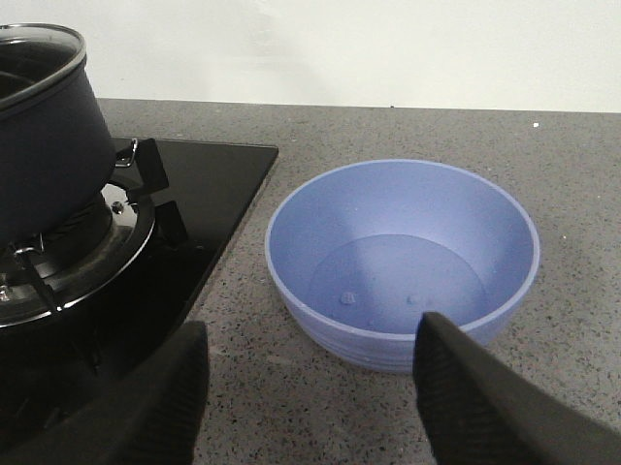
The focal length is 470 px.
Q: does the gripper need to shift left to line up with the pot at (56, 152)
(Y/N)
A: Y
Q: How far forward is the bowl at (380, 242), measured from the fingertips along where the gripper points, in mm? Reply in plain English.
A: Only counting the approach direction, the bowl at (380, 242) is forward of the fingertip plane by 212 millimetres.
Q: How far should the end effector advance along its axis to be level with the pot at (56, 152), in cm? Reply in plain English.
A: Projected onto the approach axis, the distance from the fingertips to the pot at (56, 152) comes to 19.6 centimetres.
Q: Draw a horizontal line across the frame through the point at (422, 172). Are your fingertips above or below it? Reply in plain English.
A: The fingertips appear below the point at (422, 172) in the frame.
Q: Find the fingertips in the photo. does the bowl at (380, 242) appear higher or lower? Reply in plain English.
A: In the photo, the bowl at (380, 242) appears higher than the fingertips.
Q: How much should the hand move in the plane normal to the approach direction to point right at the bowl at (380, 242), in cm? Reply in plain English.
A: In the gripper's own frame, pointing the fingers straight at the bowl at (380, 242) calls for a shift of 5.0 centimetres right and 6.1 centimetres down.
